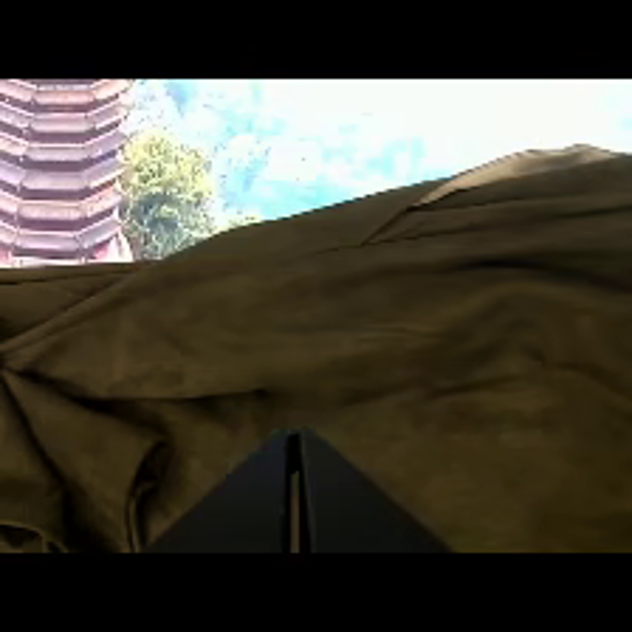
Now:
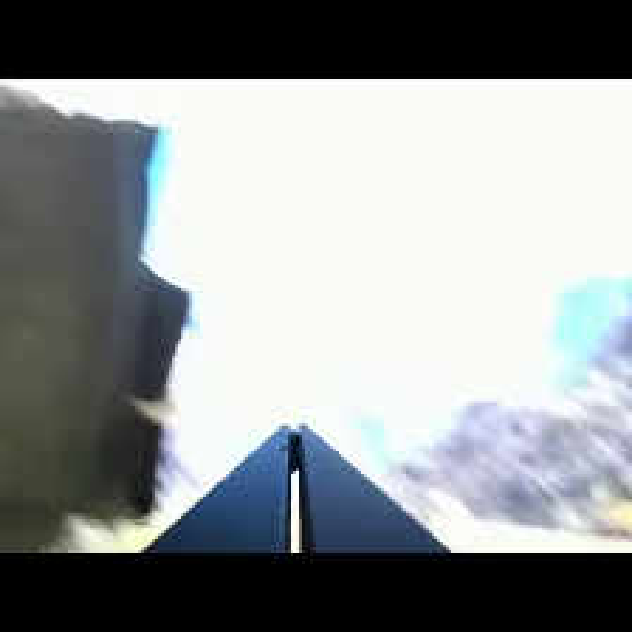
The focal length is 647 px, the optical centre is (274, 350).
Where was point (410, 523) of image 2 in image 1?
on the gripper
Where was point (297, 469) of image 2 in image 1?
on the gripper
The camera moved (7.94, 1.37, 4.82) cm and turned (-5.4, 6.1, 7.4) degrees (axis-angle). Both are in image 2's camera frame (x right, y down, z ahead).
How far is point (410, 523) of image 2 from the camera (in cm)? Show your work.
In image 1: it moves with the camera, so can't triangulate
Depth by eye ~ 11.8 cm
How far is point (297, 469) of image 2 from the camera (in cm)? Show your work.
In image 1: it moves with the camera, so can't triangulate
Depth by eye ~ 15.8 cm
